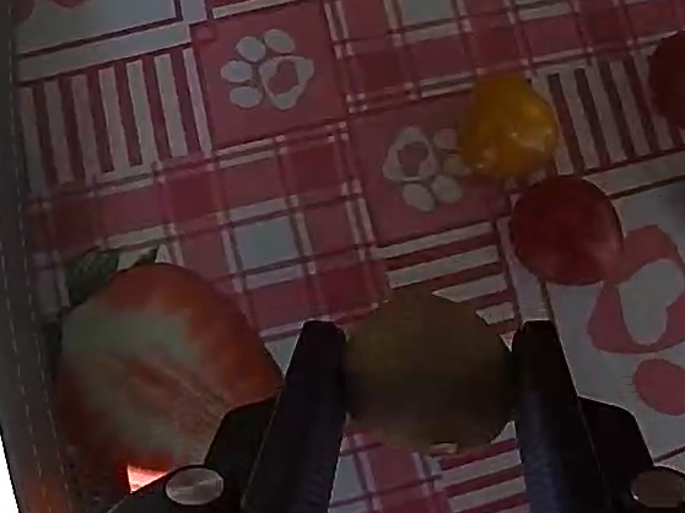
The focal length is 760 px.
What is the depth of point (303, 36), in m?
0.16
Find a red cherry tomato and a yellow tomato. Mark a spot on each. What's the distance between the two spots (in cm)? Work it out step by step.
Red cherry tomato: pixel (561, 228), depth ~ 14.8 cm
Yellow tomato: pixel (507, 134), depth ~ 14.9 cm
Difference in the image plane ~ 2.2 cm
Depth difference = 14.9 - 14.8 = 0.1 cm
Total distance = sqrt(difference in the image plane**2 + depth difference**2) = sqrt(2.2**2 + 0.1**2) = 2.2 cm
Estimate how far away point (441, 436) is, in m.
0.11
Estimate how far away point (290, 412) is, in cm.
9.3
